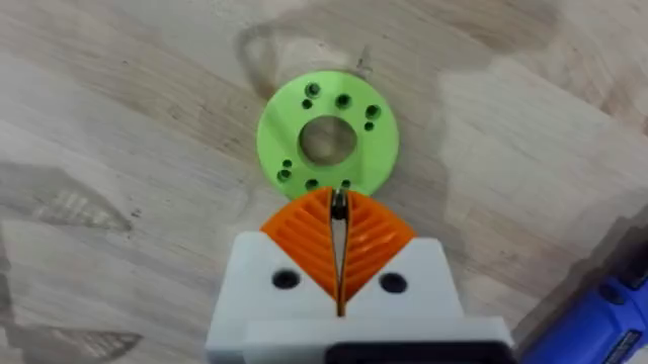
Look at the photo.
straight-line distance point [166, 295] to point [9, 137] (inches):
6.1
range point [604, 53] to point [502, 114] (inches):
2.8
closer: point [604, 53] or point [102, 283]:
point [604, 53]
